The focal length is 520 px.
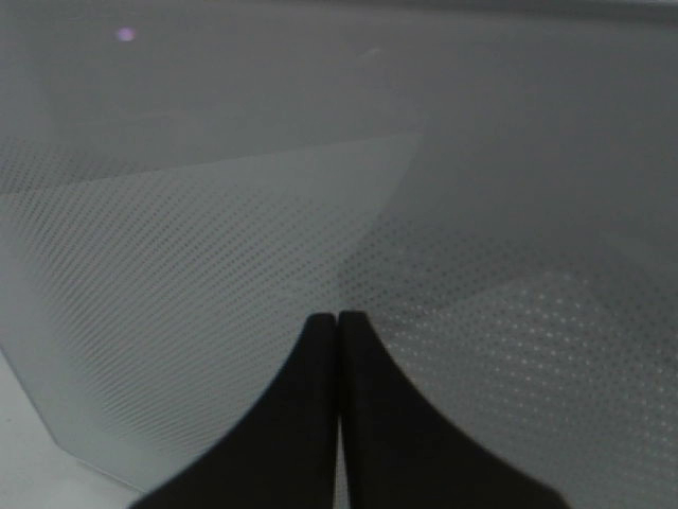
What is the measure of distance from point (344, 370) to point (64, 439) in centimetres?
24.1

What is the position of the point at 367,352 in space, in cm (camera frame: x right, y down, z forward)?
(0.6, 2.2, 9.7)

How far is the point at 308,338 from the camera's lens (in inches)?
4.05

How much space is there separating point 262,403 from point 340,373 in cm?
2.3

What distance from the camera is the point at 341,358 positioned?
0.100 metres

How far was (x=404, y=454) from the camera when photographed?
0.220ft

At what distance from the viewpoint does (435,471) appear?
0.063 metres

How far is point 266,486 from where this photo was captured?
60mm

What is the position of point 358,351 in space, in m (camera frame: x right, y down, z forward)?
(0.004, 0.022, 0.097)

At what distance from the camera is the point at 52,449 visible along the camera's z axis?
30.6 centimetres

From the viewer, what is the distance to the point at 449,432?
0.073 m

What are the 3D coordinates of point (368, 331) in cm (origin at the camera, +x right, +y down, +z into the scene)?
(0.6, 2.0, 10.6)

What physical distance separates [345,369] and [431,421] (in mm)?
23

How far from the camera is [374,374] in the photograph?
0.090 m

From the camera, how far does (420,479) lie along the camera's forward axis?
0.200 ft
